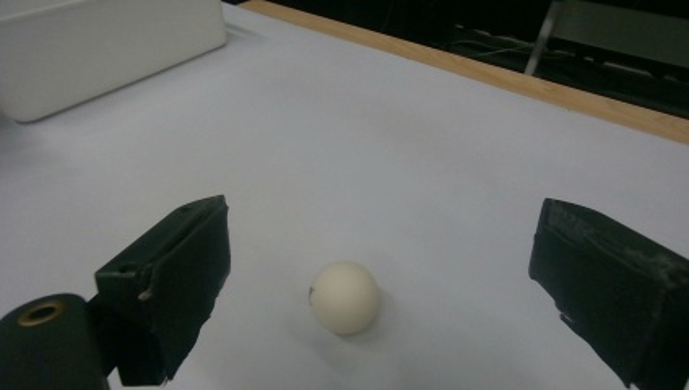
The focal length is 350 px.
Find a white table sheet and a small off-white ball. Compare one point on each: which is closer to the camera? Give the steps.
White table sheet: pixel (384, 164), depth ≈ 31.4 cm
Small off-white ball: pixel (345, 291), depth ≈ 18.9 cm
Compare the depths: 18.9 < 31.4
Closer: small off-white ball
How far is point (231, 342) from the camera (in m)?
0.204
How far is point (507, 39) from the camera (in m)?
1.905
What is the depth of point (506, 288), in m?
0.230
